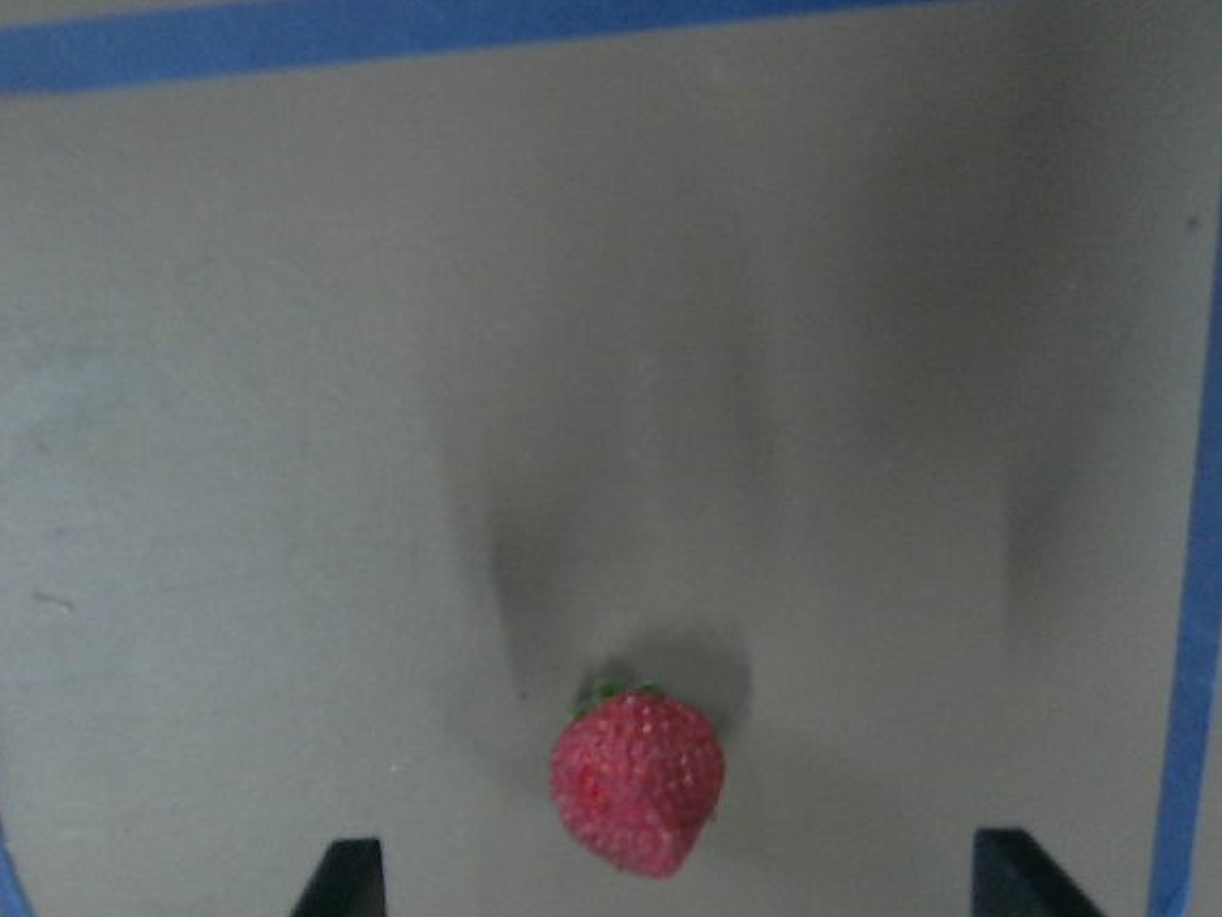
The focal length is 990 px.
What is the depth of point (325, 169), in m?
0.157
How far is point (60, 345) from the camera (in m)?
0.159
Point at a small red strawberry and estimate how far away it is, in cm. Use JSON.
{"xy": [639, 766], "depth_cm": 16.9}
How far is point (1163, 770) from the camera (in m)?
0.217
